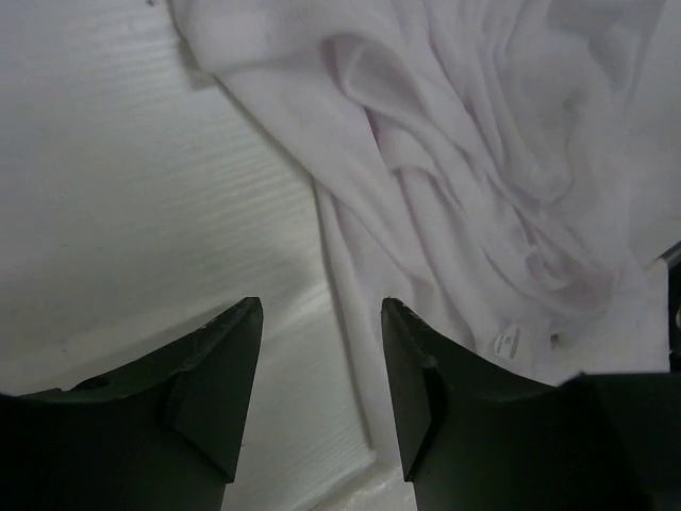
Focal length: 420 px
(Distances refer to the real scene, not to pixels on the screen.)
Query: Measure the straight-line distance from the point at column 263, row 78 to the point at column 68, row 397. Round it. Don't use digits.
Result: Twelve centimetres.
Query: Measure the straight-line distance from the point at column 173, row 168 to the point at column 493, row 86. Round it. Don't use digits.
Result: Fifteen centimetres.
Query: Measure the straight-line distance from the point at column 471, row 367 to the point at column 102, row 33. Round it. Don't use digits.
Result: Fourteen centimetres.
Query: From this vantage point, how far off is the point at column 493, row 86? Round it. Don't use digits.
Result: Twenty centimetres.
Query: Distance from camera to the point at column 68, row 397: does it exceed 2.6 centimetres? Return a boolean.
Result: True
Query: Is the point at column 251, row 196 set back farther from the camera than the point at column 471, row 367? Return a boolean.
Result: True
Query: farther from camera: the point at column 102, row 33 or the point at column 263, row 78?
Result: The point at column 263, row 78.
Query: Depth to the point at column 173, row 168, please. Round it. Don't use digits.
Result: Fourteen centimetres.
